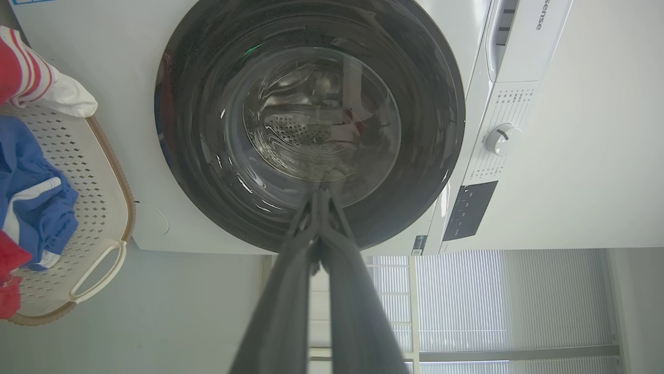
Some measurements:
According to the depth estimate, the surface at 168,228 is fifty-eight centimetres from the camera.
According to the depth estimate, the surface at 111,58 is thirty-eight centimetres from the camera.
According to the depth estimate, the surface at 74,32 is thirty-six centimetres from the camera.
